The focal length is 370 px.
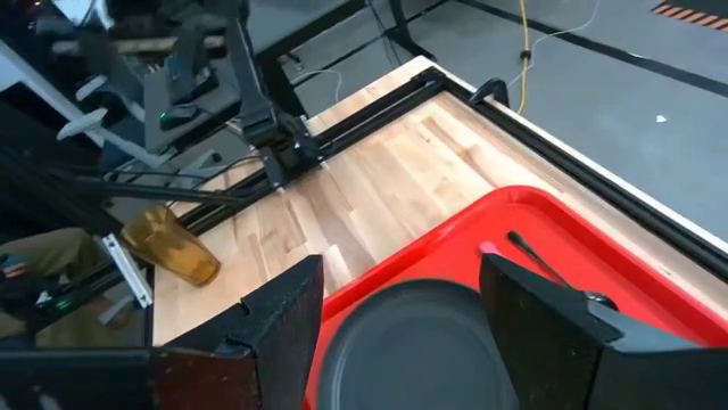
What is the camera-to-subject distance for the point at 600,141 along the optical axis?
5.662ft

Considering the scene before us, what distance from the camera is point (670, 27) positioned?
6.776ft

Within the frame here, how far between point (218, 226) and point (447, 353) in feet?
1.845

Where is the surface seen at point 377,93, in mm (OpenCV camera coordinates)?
(17, -276, 912)

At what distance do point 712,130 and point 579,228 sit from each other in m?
1.635

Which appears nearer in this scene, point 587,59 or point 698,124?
point 698,124

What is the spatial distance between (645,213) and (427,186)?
31.9cm

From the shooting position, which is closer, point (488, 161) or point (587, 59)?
point (488, 161)

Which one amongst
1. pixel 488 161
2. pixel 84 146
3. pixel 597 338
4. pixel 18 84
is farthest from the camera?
pixel 18 84

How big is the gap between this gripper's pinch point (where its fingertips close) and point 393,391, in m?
0.393

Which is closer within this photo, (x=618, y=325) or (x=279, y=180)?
(x=618, y=325)

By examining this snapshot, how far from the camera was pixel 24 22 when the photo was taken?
109.51 inches

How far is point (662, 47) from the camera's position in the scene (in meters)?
1.985

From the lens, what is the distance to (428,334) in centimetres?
47.4

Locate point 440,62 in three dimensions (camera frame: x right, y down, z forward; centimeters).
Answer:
(51.5, -105.0, 269.0)

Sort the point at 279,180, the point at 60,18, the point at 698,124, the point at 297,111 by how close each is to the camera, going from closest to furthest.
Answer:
1. the point at 60,18
2. the point at 279,180
3. the point at 297,111
4. the point at 698,124

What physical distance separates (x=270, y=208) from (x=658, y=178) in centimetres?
157.8

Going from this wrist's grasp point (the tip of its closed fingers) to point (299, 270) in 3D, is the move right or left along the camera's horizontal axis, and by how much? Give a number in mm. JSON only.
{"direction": "left", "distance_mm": 28}

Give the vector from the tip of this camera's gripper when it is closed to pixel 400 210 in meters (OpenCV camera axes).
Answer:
(0.043, -0.011, 0.533)

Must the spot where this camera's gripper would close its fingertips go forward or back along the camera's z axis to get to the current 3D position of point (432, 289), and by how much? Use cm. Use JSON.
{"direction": "forward", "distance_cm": 37.8}

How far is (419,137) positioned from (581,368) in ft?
2.344

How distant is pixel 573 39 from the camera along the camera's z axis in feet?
7.566

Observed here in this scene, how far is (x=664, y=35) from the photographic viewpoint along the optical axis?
2038 mm

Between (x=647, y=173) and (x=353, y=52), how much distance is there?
248.7 cm

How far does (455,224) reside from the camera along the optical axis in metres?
0.564

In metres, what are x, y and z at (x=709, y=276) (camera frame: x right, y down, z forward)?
(0.383, 0.079, 0.413)

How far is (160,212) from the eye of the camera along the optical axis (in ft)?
2.047
